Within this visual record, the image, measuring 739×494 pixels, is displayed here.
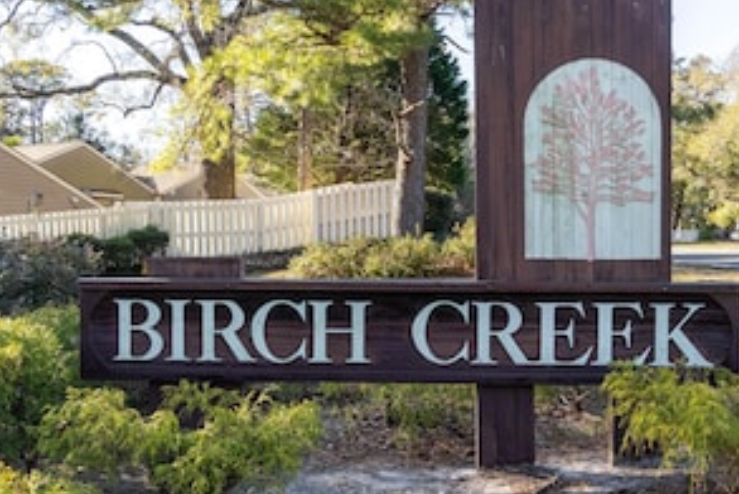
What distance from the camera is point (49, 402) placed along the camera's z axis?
341cm

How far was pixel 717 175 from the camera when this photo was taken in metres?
28.0

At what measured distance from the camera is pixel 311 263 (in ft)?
32.1

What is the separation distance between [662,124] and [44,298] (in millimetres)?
4774

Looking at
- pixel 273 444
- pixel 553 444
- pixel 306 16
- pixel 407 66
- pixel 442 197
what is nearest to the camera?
pixel 273 444

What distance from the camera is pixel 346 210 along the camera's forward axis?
13902mm

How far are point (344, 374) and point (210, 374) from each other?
0.64 m

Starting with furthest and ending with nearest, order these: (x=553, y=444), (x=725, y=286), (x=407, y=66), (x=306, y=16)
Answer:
(x=407, y=66) → (x=306, y=16) → (x=553, y=444) → (x=725, y=286)

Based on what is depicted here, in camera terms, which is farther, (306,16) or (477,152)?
(306,16)

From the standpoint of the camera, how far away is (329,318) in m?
3.75

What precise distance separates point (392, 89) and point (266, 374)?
13616 millimetres

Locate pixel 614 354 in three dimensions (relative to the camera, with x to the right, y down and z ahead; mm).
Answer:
(1128, 489, 3574)

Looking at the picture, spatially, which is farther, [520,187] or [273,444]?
[520,187]

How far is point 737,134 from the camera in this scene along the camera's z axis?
27.0 metres

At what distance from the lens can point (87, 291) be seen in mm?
3838

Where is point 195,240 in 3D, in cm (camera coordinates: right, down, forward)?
(-283, -12, 1327)

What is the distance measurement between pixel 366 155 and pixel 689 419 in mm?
15328

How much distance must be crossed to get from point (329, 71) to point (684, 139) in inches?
923

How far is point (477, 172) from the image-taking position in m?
3.81

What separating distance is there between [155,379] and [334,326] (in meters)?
0.88

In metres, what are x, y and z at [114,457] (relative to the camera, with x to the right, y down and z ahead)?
(-0.84, 0.70, 2.74)

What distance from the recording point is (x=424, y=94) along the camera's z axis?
11725 millimetres

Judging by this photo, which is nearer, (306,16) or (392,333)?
(392,333)
